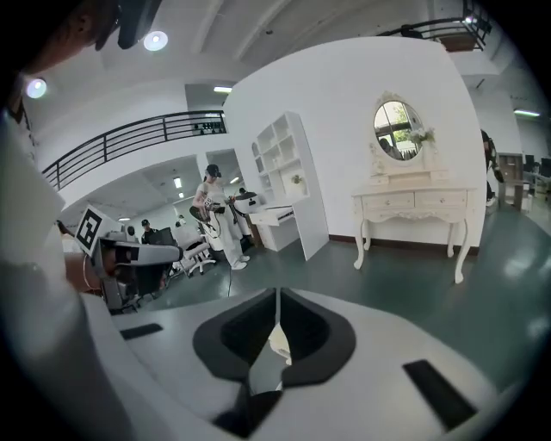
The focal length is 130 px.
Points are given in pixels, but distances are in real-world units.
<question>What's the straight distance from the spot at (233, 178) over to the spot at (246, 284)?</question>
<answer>4.74 m</answer>
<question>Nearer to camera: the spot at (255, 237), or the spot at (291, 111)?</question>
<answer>the spot at (291, 111)</answer>
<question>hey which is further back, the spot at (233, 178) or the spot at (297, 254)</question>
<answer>the spot at (233, 178)</answer>
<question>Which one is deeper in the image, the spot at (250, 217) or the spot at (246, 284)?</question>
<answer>the spot at (250, 217)</answer>
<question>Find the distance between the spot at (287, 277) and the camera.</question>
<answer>1.40 m</answer>
